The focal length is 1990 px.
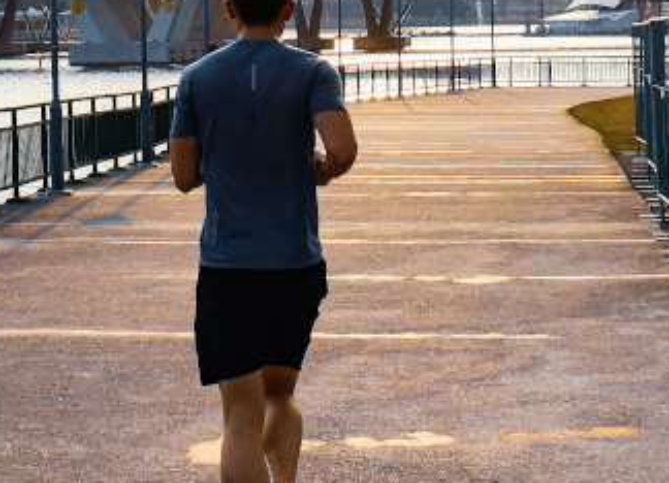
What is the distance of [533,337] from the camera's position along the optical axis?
477 inches

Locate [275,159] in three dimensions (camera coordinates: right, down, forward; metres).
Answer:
(-0.18, -0.25, 5.99)

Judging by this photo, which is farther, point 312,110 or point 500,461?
point 500,461

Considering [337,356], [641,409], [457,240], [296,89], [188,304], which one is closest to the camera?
[296,89]

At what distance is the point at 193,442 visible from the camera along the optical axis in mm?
8841

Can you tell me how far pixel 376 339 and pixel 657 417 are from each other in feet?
9.74

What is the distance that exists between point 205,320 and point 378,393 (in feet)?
13.7

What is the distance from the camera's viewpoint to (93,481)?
801cm

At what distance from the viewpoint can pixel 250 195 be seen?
19.7 ft

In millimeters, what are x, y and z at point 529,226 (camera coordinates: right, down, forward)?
(1905, -151, 19520)

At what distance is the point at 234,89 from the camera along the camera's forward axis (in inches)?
236

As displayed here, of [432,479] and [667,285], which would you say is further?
[667,285]

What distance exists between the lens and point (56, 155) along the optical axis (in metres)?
25.2

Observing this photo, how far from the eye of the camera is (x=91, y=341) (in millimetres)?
12030

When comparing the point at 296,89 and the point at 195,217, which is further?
the point at 195,217

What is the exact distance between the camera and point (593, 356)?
1136 cm

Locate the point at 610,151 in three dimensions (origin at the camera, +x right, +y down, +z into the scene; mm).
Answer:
(4375, -1426, 31787)

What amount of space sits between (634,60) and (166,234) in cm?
1733

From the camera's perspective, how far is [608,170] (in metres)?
27.5

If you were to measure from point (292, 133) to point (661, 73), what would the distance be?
17167mm

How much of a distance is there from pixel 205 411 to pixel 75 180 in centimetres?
1833

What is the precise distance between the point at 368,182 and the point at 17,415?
52.8ft

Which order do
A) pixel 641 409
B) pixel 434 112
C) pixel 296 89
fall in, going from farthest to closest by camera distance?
pixel 434 112
pixel 641 409
pixel 296 89
